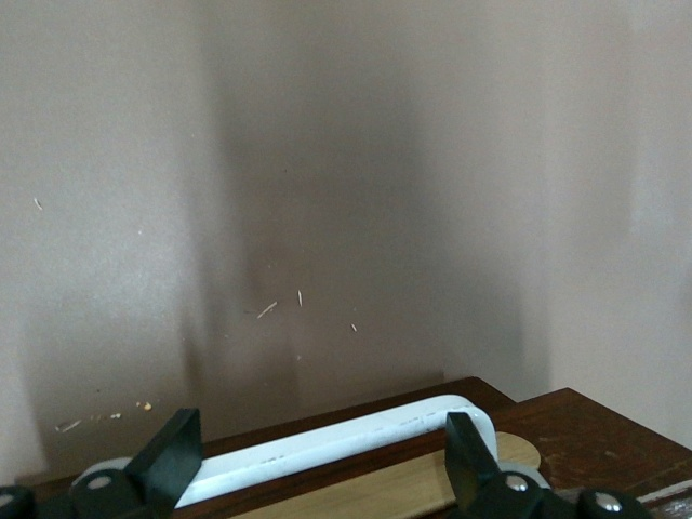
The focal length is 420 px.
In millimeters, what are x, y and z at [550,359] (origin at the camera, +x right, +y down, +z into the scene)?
(181, 86, 374)

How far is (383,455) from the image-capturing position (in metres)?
0.18

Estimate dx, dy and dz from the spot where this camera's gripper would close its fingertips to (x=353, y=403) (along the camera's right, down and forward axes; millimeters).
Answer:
(13, 45, 157)

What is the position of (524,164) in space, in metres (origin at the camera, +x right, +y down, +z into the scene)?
(0.143, -0.081, 0.341)

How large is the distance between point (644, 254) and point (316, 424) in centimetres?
34.0

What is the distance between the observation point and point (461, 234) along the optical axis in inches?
13.05

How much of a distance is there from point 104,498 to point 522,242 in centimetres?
33.1

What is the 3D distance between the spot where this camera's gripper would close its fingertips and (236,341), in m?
0.14

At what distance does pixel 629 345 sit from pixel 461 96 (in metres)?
0.29

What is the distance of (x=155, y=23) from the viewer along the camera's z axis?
25.1 cm

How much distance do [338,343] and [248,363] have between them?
6.7 centimetres

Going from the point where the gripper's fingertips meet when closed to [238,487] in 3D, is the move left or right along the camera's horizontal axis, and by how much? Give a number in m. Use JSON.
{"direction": "left", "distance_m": 0.030}

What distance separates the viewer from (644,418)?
0.42 meters

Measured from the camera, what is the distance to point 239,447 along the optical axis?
0.901 feet

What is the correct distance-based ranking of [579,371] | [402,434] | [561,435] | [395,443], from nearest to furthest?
[402,434] < [395,443] < [561,435] < [579,371]

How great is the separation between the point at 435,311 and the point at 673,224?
0.26m

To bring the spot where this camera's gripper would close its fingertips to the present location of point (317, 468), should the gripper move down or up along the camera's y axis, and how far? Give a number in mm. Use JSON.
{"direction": "down", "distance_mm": 23}

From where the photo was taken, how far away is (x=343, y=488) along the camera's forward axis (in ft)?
0.54

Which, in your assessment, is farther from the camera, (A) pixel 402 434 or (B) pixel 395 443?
(B) pixel 395 443

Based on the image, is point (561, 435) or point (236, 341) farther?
point (236, 341)

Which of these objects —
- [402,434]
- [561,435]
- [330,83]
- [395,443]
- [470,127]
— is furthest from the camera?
[470,127]

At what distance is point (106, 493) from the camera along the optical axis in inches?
4.03

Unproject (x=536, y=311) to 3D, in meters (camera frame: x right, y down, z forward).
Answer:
(0.163, 0.042, 0.363)

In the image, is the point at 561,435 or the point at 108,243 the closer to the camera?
the point at 561,435

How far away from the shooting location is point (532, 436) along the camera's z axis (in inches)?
9.04

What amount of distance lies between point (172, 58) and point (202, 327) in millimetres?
171

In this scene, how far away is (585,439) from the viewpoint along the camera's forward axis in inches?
8.91
